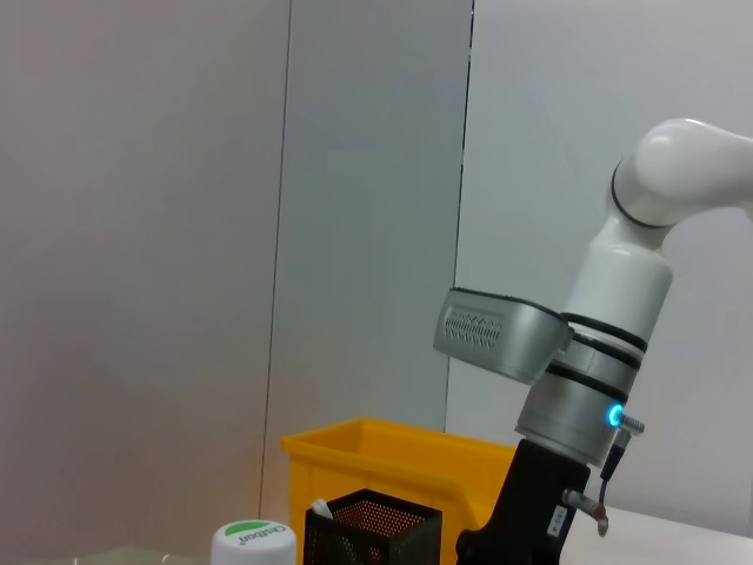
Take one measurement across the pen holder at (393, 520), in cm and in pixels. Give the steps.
Physical size ≈ 9.6 cm
Opposite edges: (305, 527), (440, 527)
Apparent size = 440 − 305 = 135 px
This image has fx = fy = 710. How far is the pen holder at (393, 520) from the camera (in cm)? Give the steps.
Distance = focal length × physical size / apparent size = 710 × 9.6 / 135 = 50.5 cm
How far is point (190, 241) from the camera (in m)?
0.62
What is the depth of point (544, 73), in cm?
100.2
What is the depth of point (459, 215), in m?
1.06
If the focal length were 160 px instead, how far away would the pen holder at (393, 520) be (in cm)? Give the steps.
Distance = focal length × physical size / apparent size = 160 × 9.6 / 135 = 11.4 cm
